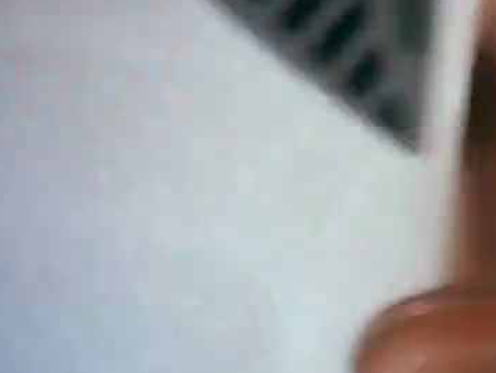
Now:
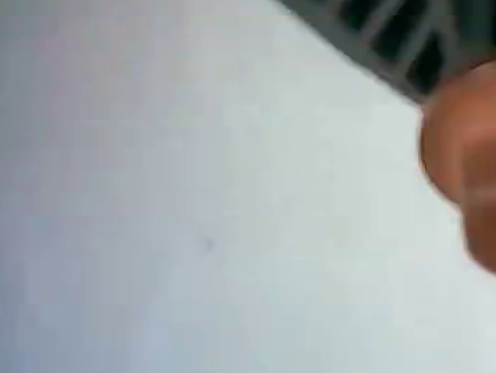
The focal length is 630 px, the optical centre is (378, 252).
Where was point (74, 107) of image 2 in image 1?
out of view
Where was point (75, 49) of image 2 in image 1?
out of view
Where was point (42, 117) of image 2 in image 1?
out of view
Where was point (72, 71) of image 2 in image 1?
out of view
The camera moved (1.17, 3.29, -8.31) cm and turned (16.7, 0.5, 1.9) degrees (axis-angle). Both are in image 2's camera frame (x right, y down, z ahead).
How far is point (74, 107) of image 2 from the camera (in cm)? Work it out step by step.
In image 1: out of view, so can't triangulate
Depth by eye ≈ 18.0 cm
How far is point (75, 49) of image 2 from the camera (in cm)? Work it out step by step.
In image 1: out of view, so can't triangulate
Depth by eye ≈ 17.5 cm
